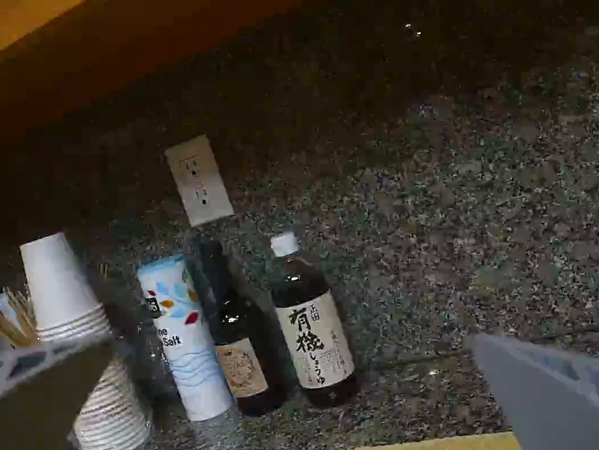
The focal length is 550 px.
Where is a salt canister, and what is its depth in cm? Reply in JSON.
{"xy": [167, 287], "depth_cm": 70.2}
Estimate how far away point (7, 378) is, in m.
0.083
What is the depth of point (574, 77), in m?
0.563
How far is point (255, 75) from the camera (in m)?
0.685
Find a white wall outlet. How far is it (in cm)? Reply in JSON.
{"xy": [192, 165], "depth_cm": 73.7}
